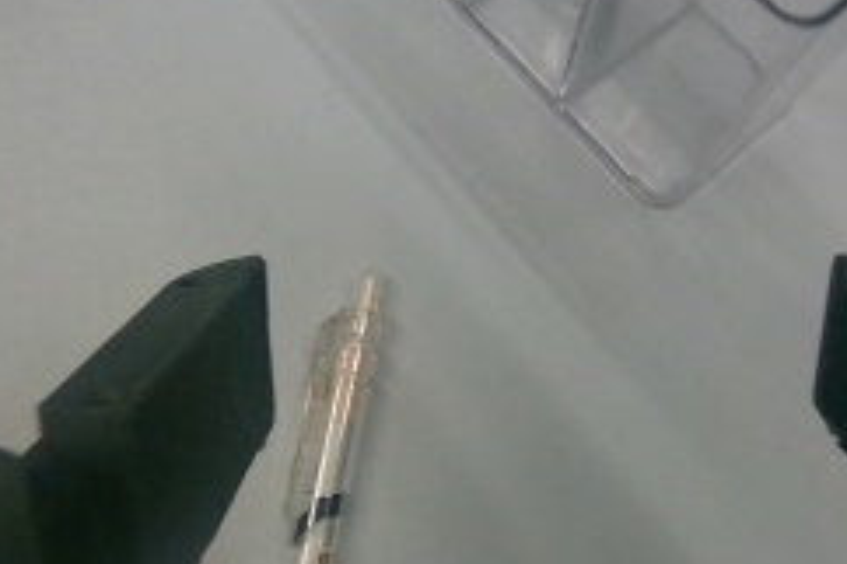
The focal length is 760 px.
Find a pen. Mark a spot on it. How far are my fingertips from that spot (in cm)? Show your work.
Where the fingertips would meet: at (534, 298), depth ≈ 11.2 cm
Pen: at (344, 355), depth ≈ 19.2 cm
Forward = object depth - fingertip depth = 19.2 - 11.2 = 8.0 cm
Right of the fingertips ≈ -4.1 cm
Down from the fingertips ≈ 1.9 cm
Straight-line distance = √(forward² + right² + down²) = √(8.0² + (-4.1)² + 1.9²) = 9.2 cm
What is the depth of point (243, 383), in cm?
8.8
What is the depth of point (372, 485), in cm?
18.3
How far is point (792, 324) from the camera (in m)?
0.201
